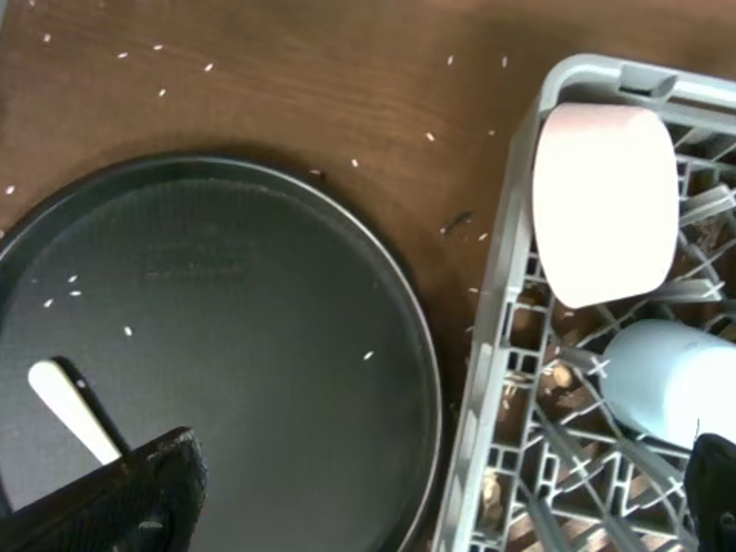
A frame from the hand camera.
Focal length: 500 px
In the left-right direction, the cup @ (686, 385) is displaced from the claw by 125 millimetres right.
The remaining forward travel before the fingers are even with the cup @ (686, 385) is 135 millimetres.
